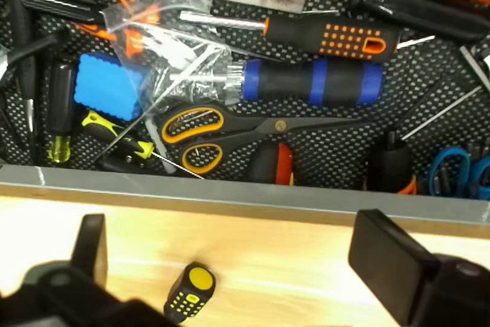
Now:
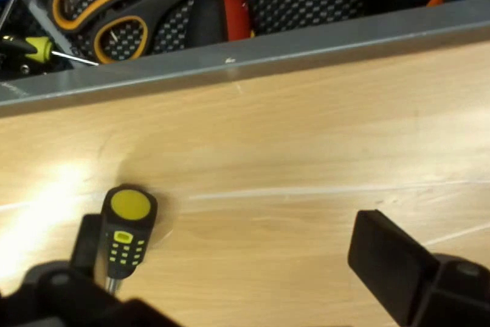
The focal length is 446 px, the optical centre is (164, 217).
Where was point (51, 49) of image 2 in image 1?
[153, 151]
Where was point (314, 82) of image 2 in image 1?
[333, 231]
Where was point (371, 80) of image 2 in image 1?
hidden
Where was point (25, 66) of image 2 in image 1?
[129, 156]
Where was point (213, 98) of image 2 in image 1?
[269, 226]
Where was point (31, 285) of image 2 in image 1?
on the gripper
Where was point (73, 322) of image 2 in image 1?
on the gripper
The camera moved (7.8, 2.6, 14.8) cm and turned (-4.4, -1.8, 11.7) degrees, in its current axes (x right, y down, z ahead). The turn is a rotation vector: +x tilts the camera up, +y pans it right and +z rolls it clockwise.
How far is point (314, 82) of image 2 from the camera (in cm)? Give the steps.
Same point in image 1: (333, 231)
Lens distortion: small
Corrected for the turn = (333, 231) rotated by (4.4, 1.8, -11.7) degrees = (346, 160)
Disparity in y = 160 - 82 = 78 px
Pixels from centre = 160 - 217 = -57 px
Depth = (focal length * move down - pixels from centre * move ahead) / disparity = (446 * 2.6 - (-57) * 14.8) / 78 = (1159.6 - (-843.6)) / 78 = 2003.2 / 78 = 25.7 cm
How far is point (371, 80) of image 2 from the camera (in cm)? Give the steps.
Same point in image 1: hidden, so can't triangulate
Estimated depth ~ 24.9 cm
